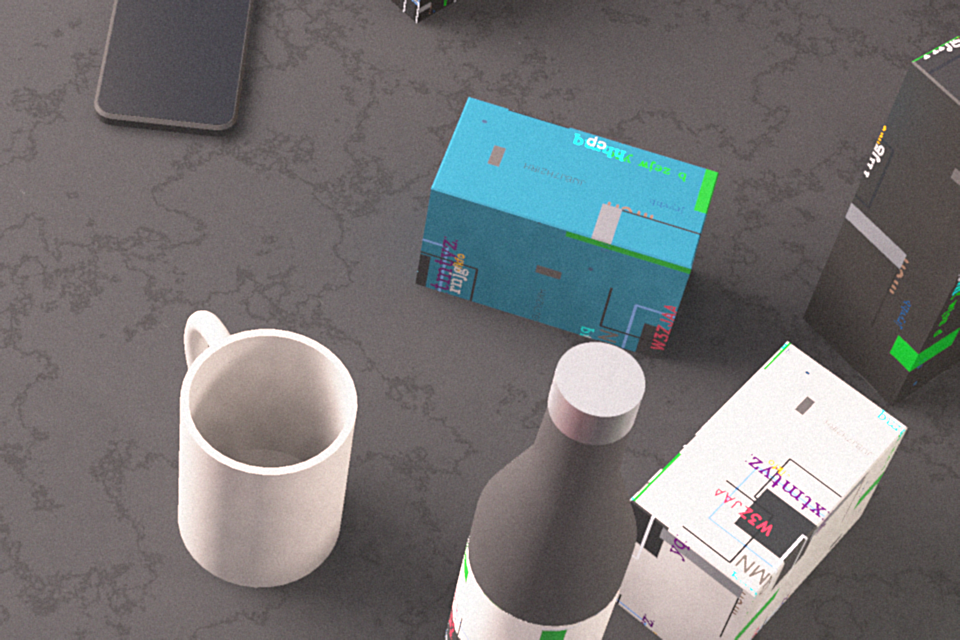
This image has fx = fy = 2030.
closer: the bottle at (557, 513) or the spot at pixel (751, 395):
the bottle at (557, 513)
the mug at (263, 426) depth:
89cm
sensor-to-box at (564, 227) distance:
92cm
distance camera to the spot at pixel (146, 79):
103cm
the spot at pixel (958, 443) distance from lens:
97cm
